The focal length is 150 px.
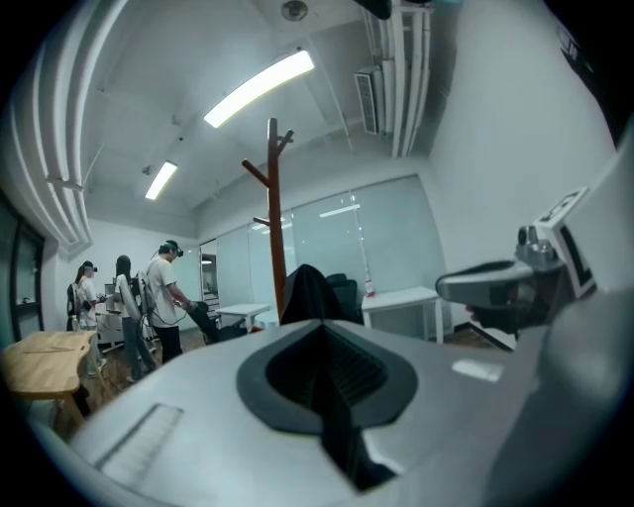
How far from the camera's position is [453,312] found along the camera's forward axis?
66.74 inches

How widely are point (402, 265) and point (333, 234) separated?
117.6cm

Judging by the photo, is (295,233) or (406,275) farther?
(295,233)

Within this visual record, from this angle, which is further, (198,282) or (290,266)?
(198,282)

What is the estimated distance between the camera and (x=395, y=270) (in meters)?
2.063

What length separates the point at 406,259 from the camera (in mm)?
2028

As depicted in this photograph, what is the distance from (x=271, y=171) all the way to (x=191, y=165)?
125.33 inches

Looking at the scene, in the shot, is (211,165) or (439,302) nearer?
(439,302)

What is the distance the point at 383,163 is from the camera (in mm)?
2220

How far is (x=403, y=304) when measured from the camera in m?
1.414

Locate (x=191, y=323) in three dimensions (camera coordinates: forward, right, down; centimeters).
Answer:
(318.0, -350.7, 197.7)

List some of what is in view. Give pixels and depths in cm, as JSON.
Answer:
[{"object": "garment", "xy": [308, 293], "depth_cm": 28.2}, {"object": "rack", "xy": [275, 208], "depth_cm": 38.6}]

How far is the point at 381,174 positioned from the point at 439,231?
1.286 m

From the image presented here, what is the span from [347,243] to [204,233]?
3.661 metres

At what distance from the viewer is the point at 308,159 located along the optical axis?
263.5 cm

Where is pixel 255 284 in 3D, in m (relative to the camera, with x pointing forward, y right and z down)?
(2.756, -1.233, 0.636)

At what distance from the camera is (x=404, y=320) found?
1.867 meters

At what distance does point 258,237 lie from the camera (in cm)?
283.0
